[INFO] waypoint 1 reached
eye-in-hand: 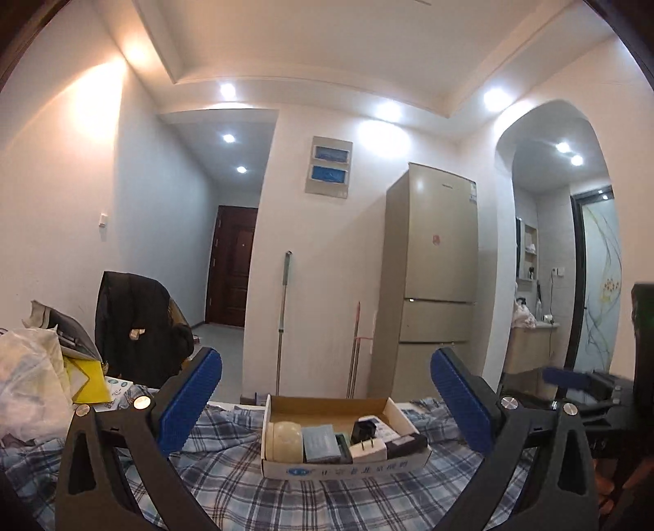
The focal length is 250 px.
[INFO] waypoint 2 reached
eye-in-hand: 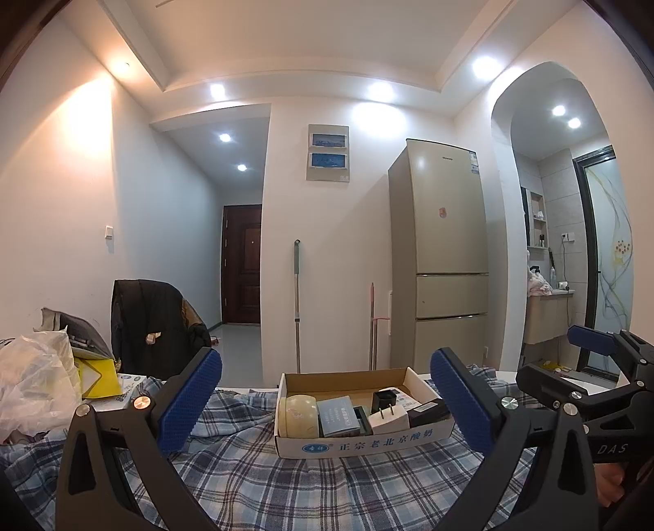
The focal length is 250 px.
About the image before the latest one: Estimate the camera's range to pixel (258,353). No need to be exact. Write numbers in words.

One hundred seventy-two centimetres

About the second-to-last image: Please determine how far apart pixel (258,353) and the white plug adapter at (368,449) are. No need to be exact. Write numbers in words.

One hundred fifty-nine centimetres

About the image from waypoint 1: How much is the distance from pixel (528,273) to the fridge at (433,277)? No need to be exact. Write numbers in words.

One hundred sixty-nine centimetres

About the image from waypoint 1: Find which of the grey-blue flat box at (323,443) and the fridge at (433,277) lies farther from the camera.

The fridge

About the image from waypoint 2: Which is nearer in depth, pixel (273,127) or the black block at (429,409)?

The black block at (429,409)

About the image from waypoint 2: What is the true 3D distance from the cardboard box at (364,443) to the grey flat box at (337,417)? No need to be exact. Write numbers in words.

Five centimetres

